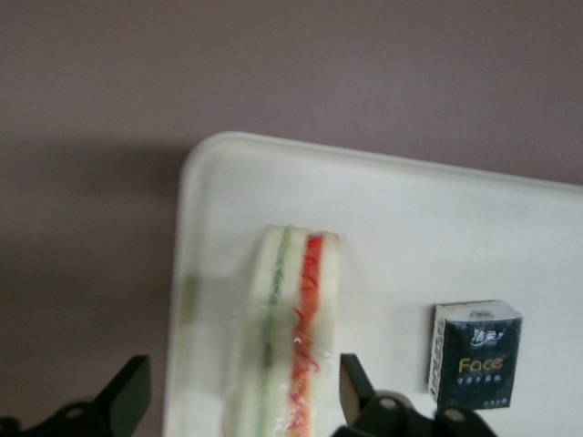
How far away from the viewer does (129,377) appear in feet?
0.408

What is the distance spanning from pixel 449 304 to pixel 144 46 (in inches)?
10.86

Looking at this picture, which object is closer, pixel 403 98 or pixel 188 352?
pixel 403 98

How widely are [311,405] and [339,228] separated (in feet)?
0.379

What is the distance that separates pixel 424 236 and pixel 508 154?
0.081 meters

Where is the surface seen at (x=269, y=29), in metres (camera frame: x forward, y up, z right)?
(0.220, 0.121, -0.016)

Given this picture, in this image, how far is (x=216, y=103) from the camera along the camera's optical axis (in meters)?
0.227

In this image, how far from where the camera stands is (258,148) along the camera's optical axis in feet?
0.769

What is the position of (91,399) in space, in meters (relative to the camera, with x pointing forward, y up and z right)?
(0.264, -0.132, -0.152)

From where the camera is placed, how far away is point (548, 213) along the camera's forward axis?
0.257 metres

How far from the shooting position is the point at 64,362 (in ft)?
0.843

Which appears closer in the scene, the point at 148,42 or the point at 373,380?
the point at 148,42

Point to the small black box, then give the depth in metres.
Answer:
(475,355), 0.250 metres

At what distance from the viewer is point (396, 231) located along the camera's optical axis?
0.253m

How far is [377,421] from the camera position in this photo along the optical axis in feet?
0.323

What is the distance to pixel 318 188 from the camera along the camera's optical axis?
0.795 feet

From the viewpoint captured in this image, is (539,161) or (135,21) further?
(539,161)

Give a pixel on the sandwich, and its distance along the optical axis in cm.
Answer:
(287,337), 19.2 cm

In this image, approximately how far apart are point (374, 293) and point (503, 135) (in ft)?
0.469
